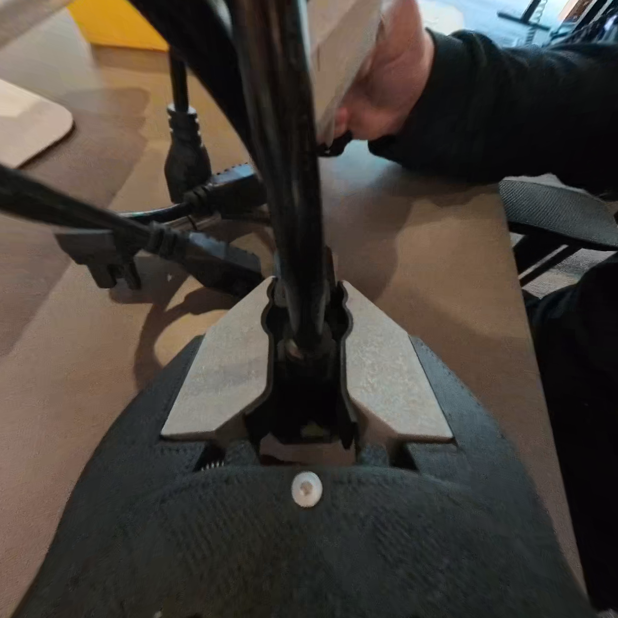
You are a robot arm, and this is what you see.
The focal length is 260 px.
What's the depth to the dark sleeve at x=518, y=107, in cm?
21.5 centimetres

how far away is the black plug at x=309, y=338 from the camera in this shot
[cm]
8.3 centimetres

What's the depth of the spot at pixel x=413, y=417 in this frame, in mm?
67 millimetres

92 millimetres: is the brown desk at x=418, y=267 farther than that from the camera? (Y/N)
Y

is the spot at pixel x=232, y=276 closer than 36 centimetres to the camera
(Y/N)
Y

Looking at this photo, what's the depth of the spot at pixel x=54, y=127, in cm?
21.7 centimetres

